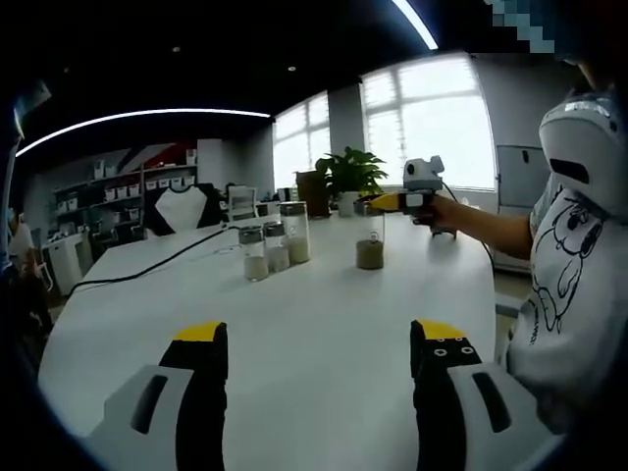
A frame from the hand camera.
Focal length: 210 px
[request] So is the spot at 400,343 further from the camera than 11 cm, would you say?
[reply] yes
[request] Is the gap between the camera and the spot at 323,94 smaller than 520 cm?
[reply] yes
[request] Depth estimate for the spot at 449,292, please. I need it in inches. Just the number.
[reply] 10
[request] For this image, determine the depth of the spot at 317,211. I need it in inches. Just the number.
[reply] 46
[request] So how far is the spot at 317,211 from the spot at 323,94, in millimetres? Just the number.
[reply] 3028
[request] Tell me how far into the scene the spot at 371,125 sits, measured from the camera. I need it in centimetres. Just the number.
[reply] 260
